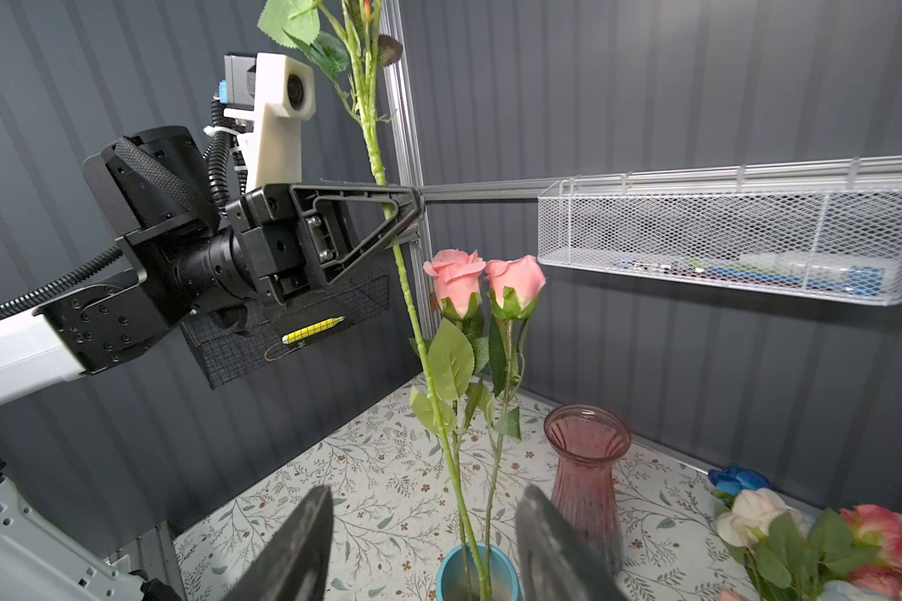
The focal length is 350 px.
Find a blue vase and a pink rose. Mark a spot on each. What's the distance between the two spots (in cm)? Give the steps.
Blue vase: at (452, 590), depth: about 32.0 cm
Pink rose: at (456, 268), depth: about 31.0 cm
Difference across the image: about 27.4 cm
Depth difference = 32.0 - 31.0 = 1.0 cm
Distance = sqrt(difference across the image^2 + depth difference^2) = sqrt(27.4^2 + 1.0^2) = 27.4 cm
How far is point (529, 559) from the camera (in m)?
0.09
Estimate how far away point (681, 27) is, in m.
0.47
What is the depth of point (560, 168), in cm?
65.5
